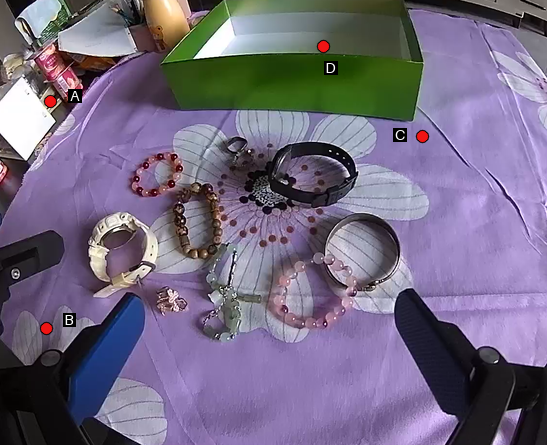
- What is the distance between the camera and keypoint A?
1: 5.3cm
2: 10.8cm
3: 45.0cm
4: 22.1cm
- 3
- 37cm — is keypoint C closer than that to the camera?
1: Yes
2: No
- 1
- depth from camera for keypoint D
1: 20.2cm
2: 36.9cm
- 2
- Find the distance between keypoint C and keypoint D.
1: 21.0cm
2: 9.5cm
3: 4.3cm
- 1
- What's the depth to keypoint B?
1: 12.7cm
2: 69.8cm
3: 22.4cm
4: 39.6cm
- 3
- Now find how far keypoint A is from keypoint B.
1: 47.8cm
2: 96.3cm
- 1
